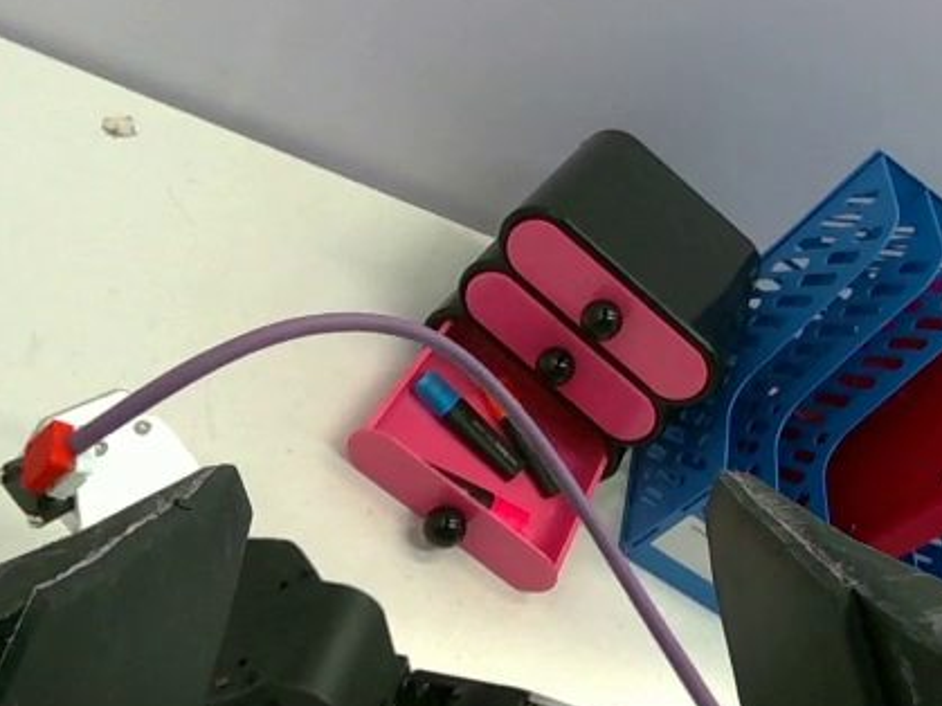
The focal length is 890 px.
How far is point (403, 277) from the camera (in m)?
0.78
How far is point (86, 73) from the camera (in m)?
0.71
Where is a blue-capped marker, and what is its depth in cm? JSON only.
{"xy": [439, 396], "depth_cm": 68.3}
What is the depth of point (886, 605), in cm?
8.6
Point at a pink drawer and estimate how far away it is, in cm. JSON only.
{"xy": [569, 277], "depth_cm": 63.5}
